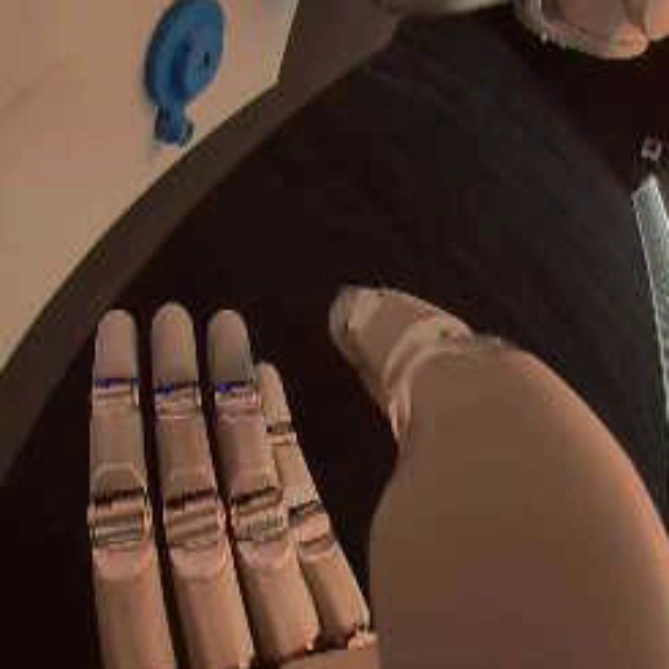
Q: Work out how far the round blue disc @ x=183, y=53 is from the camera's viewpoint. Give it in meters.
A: 0.19 meters.
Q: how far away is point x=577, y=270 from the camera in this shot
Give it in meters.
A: 1.24 meters.
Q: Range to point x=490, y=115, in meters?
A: 1.50 meters.
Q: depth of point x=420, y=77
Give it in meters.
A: 1.39 meters.
